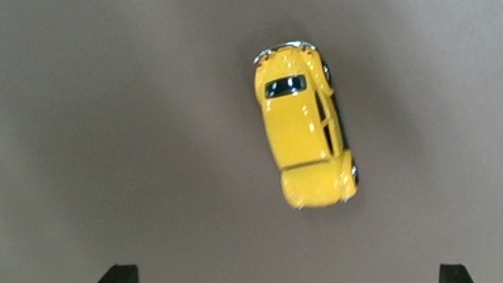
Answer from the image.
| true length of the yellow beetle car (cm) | 10.5 |
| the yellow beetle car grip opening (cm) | 4.6 |
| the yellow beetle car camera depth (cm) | 30.2 |
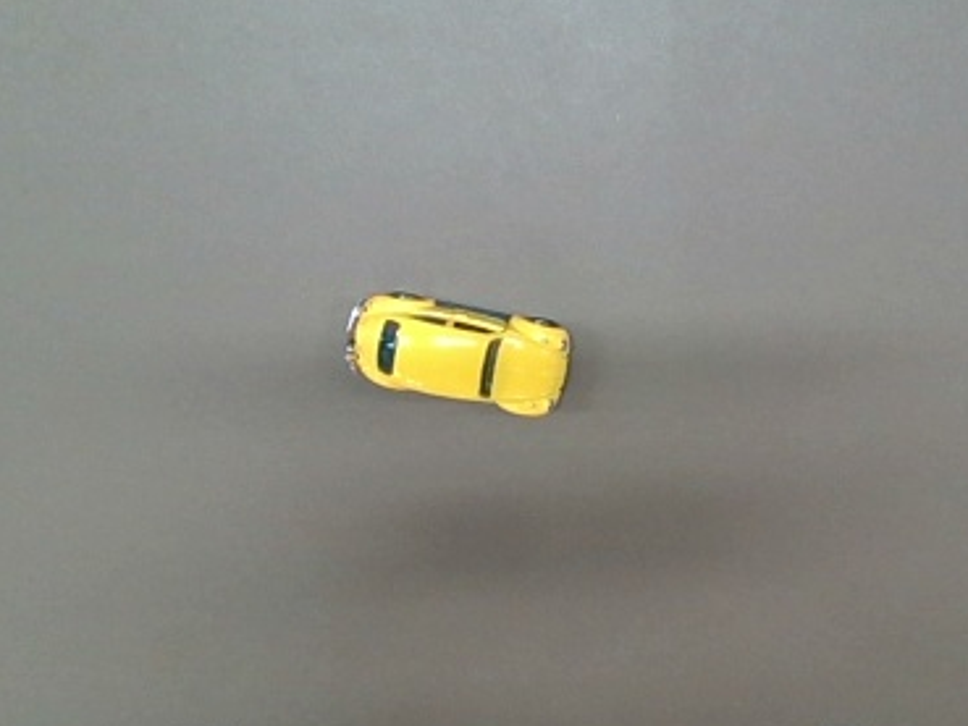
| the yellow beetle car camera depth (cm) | 48.6 |
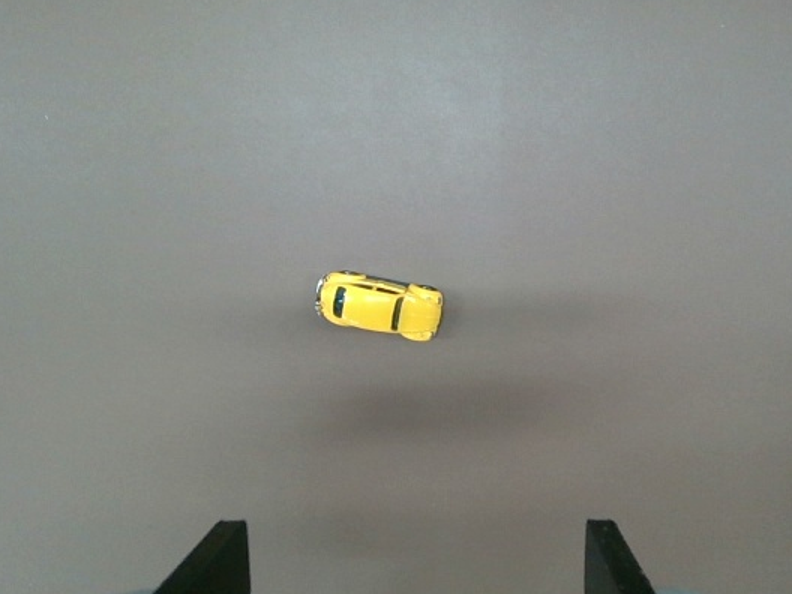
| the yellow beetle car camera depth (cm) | 48.8 |
